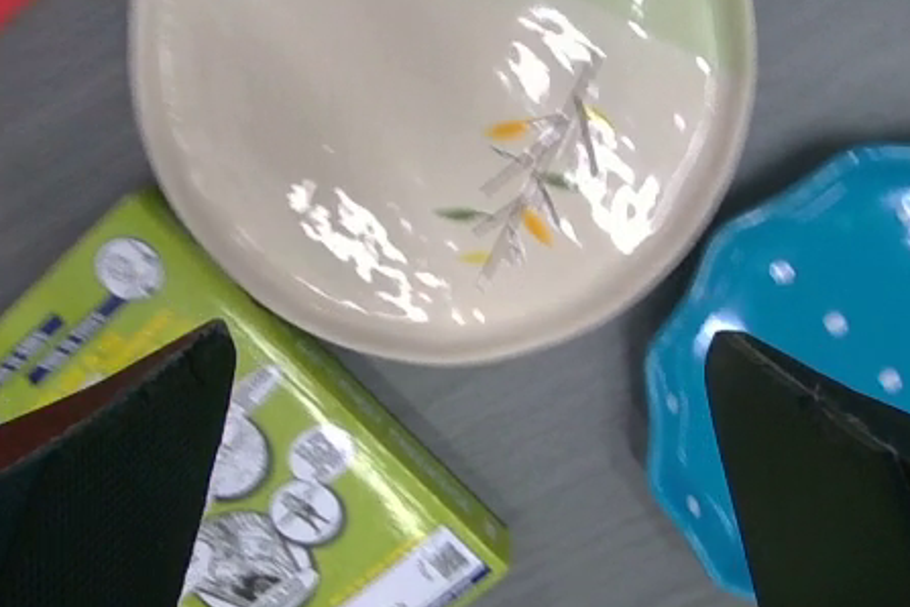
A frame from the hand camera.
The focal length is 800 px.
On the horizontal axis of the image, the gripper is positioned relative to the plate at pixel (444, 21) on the right.
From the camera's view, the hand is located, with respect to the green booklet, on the right.
